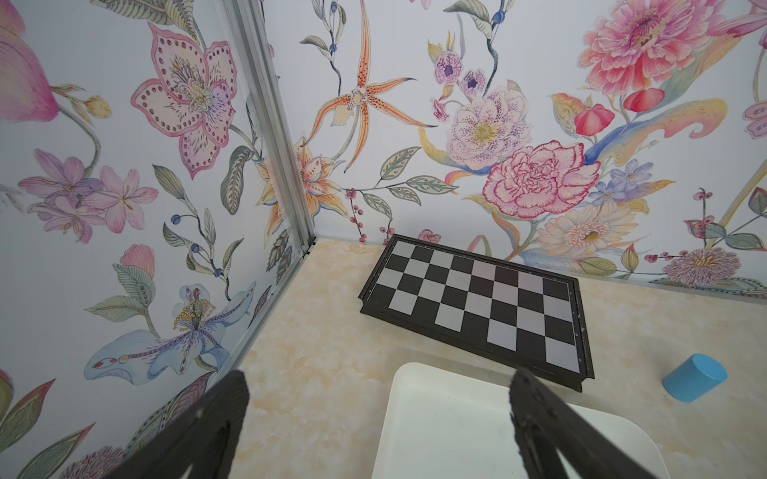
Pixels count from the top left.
The gripper is lined up with the white tray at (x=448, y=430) once it moves 8.1 cm to the right and 24.8 cm down.
Moving straight along its axis, the tool tip reaches the level of the white tray after 12.2 cm.
The side of the gripper that the small blue cylinder is on is the right.
Relative to the gripper, the black-and-grey chequered board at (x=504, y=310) is on the right.
